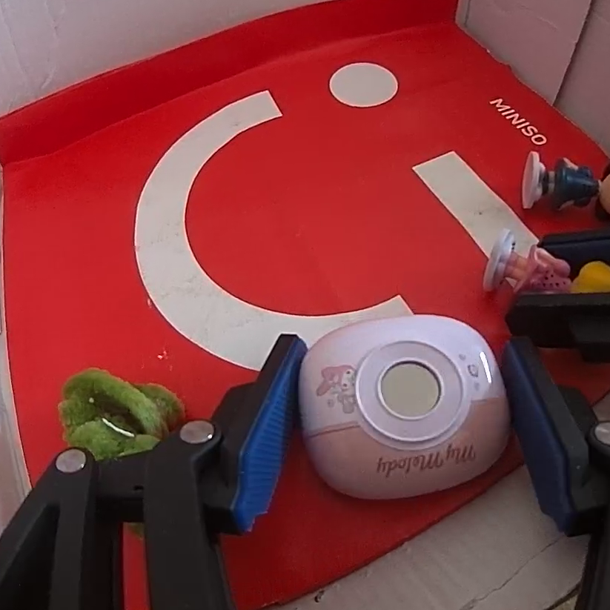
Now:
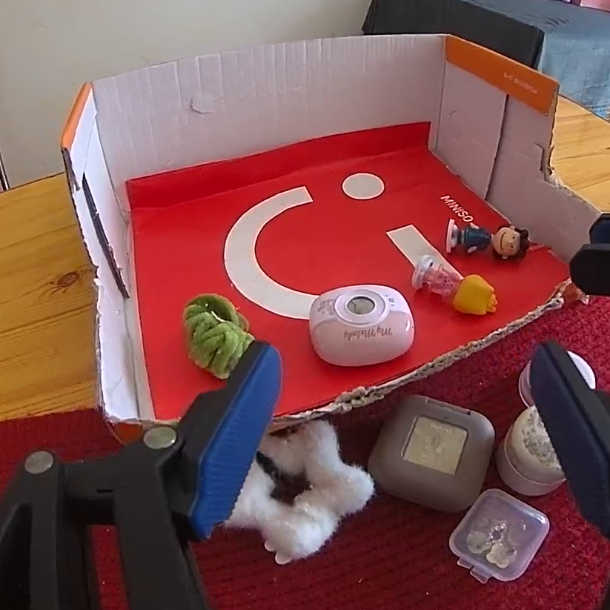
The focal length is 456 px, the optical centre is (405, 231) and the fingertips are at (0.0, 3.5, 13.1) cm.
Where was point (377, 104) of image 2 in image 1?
out of view
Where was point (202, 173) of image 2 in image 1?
[102, 89]
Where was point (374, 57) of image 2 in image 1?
out of view
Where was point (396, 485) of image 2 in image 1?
out of view
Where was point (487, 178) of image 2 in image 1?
[559, 74]
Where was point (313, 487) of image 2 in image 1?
out of view
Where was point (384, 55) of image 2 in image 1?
out of view
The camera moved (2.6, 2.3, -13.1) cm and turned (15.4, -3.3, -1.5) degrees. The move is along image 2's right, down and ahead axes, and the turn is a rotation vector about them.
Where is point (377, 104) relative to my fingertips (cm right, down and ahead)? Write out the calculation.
In image 1: out of view, so can't triangulate
Depth by eye ≈ 35.5 cm
Right of the camera ≈ -2.2 cm
Down from the camera ≈ -10.2 cm
From the fingertips = (right, down, depth) - fingertips = (-2.2, -10.2, 35.5) - (0.0, 3.5, 13.1) = (-2.2, -13.7, 22.4) cm
Would the fingertips close on that exact spot? no
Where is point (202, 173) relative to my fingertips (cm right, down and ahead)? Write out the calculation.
In image 1: (102, 89)
Lens distortion: too large to triangulate
Depth by eye ≈ 30.6 cm
Right of the camera ≈ -14.7 cm
Down from the camera ≈ -4.2 cm
From the fingertips = (right, down, depth) - fingertips = (-14.7, -4.2, 30.6) - (0.0, 3.5, 13.1) = (-14.7, -7.7, 17.5) cm
Would the fingertips close on that exact spot? no
